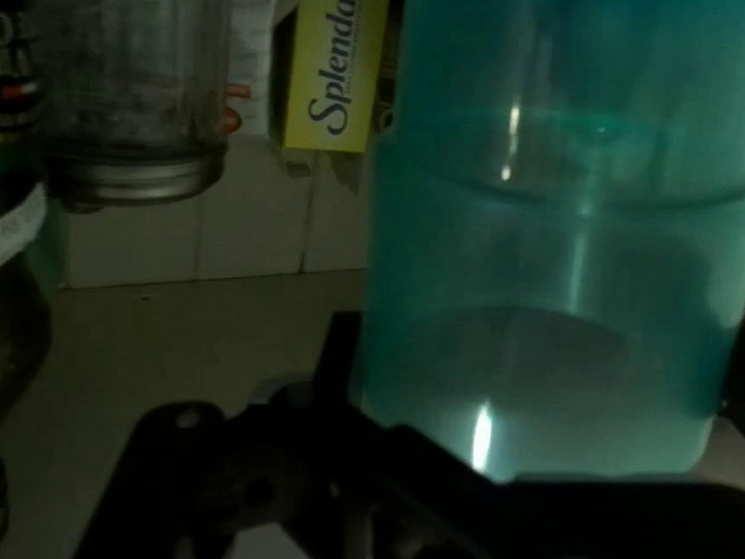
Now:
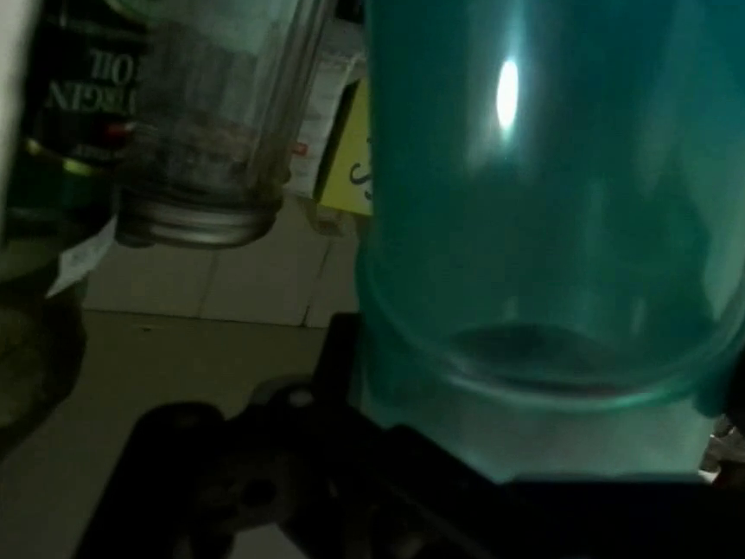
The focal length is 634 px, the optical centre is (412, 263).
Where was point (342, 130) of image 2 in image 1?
[290, 66]
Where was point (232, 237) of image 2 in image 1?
[183, 187]
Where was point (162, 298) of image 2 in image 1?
[156, 265]
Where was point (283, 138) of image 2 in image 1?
[209, 79]
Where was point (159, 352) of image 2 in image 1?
[162, 317]
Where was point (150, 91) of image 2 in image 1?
[57, 51]
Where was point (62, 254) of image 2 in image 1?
out of view
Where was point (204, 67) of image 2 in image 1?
[107, 17]
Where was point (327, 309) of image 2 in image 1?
[322, 251]
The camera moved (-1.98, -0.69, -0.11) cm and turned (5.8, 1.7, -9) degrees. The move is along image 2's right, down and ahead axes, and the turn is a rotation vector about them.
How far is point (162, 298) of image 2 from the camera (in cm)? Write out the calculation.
In image 1: (156, 265)
Lens distortion: small
With the camera's turn undone = (156, 265) rotated by (-5.8, -1.7, 9) degrees = (131, 287)
Shift in x = 131 - 162 = -31 px
Pixels from centre = 131 - 412 = -281 px
Depth = (focal length × move right - pixels from centre × move ahead) / shift = (634 × (-1.98) - (-281) × (-0.11)) / (-31) = (-1255.32 - 30.91) / (-31) = -1286.23 / (-31) = 41.5 cm
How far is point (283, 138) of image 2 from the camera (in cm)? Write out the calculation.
In image 1: (209, 79)
Lens distortion: small
With the camera's turn undone = (209, 79) rotated by (-5.8, -1.7, 9) degrees = (220, 115)
Shift in x = 220 - 283 = -63 px
Pixels from centre = 220 - 412 = -192 px
Depth = (focal length × move right - pixels from centre × move ahead) / shift = (634 × (-1.98) - (-192) × (-0.11)) / (-63) = (-1255.32 - 21.12) / (-63) = -1276.44 / (-63) = 20.3 cm
